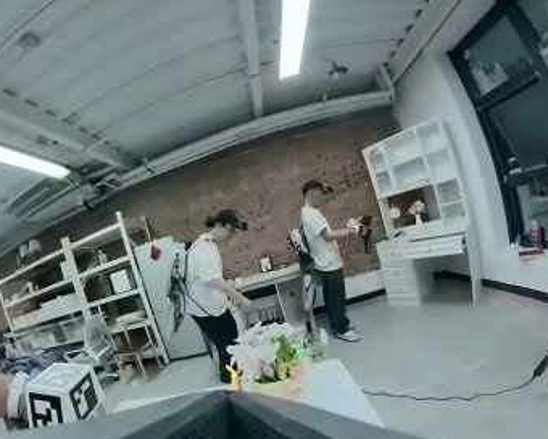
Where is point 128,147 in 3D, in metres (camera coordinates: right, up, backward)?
(-1.939, 1.065, -3.010)

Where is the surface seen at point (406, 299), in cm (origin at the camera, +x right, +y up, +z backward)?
(153.5, -83.6, -256.7)

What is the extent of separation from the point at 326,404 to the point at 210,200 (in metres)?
3.173

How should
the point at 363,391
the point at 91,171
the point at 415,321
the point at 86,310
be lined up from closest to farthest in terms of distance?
the point at 363,391, the point at 415,321, the point at 86,310, the point at 91,171

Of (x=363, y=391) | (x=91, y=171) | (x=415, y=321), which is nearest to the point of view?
(x=363, y=391)

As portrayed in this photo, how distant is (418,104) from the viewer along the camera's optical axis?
9.788ft

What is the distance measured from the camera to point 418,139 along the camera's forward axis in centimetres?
268.0

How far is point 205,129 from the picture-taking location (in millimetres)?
3435

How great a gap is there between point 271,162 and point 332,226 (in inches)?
47.49

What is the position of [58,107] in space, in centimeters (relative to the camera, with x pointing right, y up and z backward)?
(-193.9, 118.7, -175.4)

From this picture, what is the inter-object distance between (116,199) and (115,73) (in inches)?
81.98

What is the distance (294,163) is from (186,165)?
1.514 meters

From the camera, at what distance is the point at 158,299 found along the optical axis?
8.537 feet

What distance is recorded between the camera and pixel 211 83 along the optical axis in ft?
8.338

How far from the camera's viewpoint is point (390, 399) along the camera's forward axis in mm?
1250

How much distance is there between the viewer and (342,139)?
3506 millimetres

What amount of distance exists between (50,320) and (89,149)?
2.764 metres

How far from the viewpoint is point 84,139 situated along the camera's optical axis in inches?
88.45

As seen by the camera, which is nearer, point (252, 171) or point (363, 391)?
point (363, 391)

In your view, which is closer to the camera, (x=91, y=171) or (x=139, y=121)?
(x=139, y=121)

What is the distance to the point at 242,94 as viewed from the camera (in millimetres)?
2953

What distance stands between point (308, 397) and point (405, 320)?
7.477 ft

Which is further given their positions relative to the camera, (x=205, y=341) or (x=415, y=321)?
(x=205, y=341)
